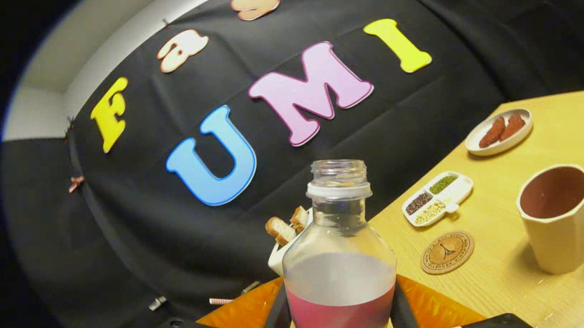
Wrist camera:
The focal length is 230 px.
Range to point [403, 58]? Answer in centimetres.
Roughly 71.5 cm.
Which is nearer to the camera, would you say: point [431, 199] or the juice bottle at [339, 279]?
That's the juice bottle at [339, 279].
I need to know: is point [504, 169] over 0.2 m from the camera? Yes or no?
Yes.
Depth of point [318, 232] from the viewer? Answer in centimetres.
About 10.8 cm.
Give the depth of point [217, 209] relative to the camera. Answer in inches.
Estimated at 29.1 in.
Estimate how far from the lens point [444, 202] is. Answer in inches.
Around 15.0 in.
